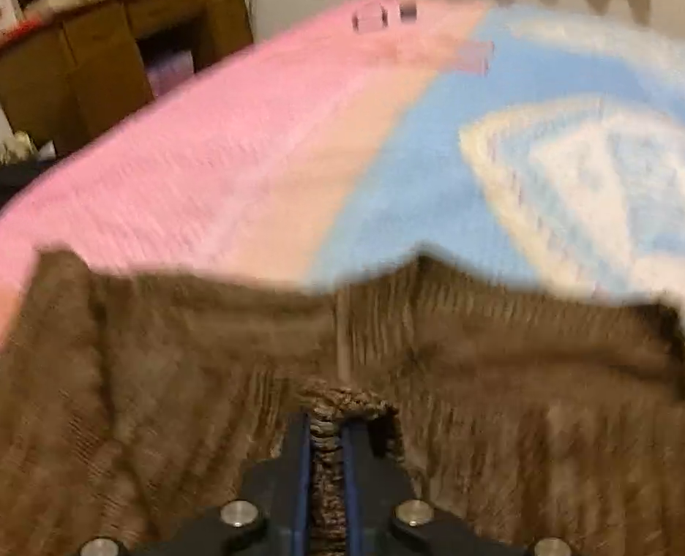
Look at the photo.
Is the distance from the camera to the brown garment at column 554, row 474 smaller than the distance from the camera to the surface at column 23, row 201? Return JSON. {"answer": true}
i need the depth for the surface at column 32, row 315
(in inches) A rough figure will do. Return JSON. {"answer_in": 6}
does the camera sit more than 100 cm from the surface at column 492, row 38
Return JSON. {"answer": false}
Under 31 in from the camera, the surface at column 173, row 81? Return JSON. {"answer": false}
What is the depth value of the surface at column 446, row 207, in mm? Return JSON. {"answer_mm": 221}
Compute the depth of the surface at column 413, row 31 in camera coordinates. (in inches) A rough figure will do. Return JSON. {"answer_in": 23}
